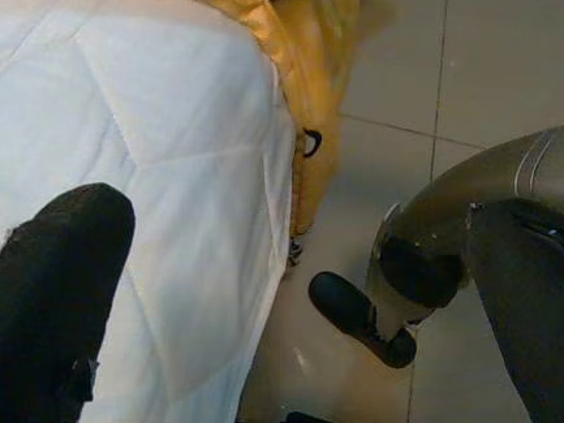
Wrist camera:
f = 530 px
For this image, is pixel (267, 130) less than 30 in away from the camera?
Yes.
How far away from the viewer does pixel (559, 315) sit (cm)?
7.7 cm.
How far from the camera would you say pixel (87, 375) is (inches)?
3.1 in.
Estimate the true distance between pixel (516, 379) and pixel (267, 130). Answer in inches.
10.7 in.
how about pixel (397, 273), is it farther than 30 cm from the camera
Yes.
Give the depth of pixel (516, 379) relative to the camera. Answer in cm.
8.7 cm.
